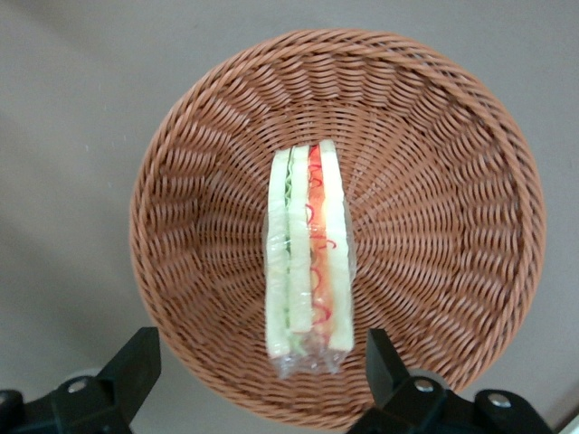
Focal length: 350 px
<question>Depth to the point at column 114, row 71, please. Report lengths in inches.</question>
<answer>11.6</answer>
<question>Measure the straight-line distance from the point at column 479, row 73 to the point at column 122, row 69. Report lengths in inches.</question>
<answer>11.4</answer>
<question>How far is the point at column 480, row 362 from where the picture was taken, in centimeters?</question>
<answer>25.5</answer>
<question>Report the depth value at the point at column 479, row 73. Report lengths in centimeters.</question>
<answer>27.3</answer>
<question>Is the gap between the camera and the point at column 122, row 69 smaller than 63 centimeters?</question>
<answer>yes</answer>
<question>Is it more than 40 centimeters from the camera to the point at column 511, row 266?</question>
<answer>no</answer>
